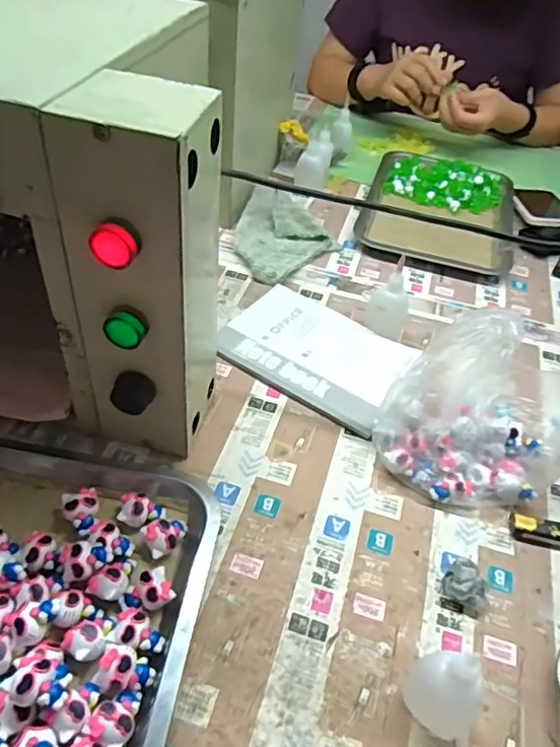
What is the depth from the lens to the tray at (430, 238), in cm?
84.4
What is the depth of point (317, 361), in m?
0.595
